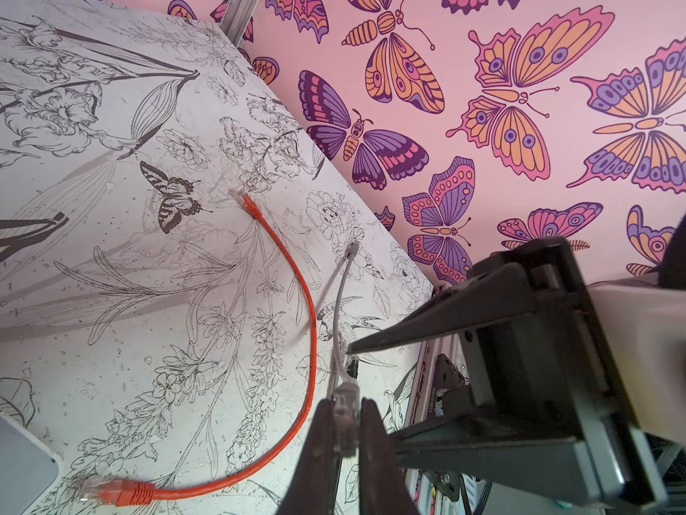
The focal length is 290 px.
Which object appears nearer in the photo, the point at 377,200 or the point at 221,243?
the point at 221,243

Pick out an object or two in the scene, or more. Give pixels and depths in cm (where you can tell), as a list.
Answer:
- plug (345,419): 8.8 cm
- grey cable (336,312)
- orange patch cable (313,331)

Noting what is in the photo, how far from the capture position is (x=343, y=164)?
0.680 metres

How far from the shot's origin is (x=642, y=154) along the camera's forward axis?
0.466 m

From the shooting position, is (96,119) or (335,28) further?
(335,28)

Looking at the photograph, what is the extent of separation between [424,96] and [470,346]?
0.521 metres

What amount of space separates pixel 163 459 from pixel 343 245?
361 millimetres

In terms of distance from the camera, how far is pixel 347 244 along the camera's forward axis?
1.724 feet

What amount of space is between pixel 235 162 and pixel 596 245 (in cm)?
66.7

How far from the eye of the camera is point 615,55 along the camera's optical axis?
429mm

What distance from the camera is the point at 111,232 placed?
0.916 feet

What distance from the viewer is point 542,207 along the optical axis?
55.5cm

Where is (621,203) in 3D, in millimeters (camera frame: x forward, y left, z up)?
(506, -493, 90)

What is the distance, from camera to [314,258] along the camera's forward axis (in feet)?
1.484

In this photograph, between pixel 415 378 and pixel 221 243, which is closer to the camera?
pixel 221 243

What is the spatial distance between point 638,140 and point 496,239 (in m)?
0.258

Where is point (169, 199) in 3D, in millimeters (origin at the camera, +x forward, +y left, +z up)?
(336, 201, 63)

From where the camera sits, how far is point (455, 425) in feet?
0.477
